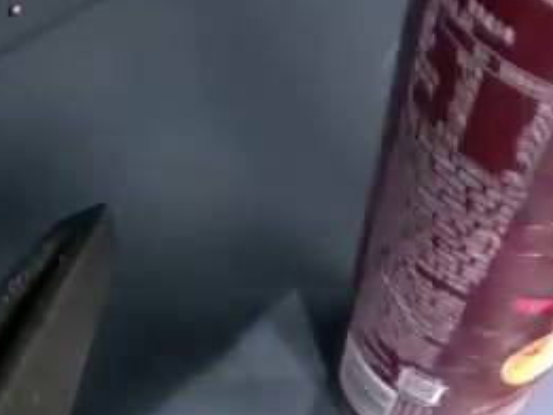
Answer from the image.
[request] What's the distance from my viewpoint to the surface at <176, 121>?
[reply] Approximately 11.6 inches.
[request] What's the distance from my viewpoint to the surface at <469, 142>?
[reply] Approximately 4.6 inches.
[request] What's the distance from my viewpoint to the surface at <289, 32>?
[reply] Approximately 12.7 inches.
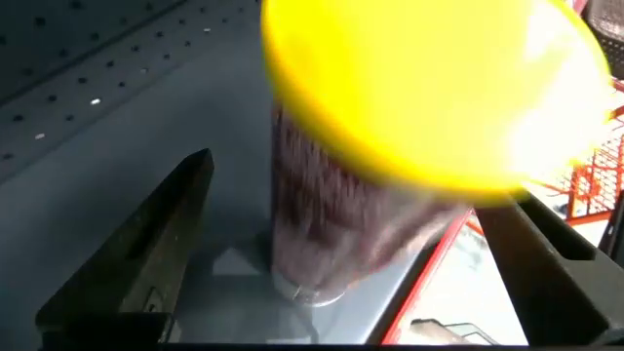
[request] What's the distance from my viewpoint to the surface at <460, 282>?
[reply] Approximately 40.5 inches.
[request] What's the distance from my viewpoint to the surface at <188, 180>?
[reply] Approximately 4.1 inches.
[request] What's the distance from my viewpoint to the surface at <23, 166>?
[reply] Approximately 9.6 inches.
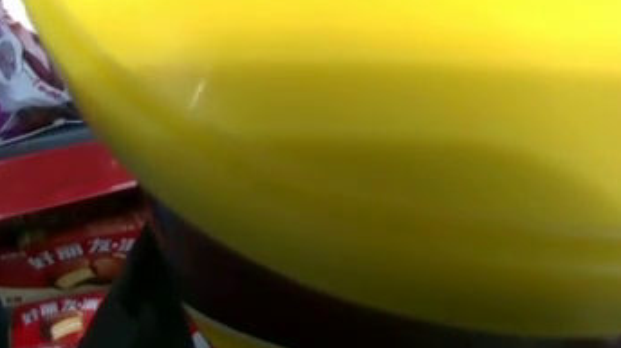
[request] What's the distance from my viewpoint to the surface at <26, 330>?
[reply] Approximately 24.8 inches.
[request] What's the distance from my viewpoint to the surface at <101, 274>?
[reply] Approximately 30.1 inches.
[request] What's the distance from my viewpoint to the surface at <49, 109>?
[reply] Approximately 15.1 inches.
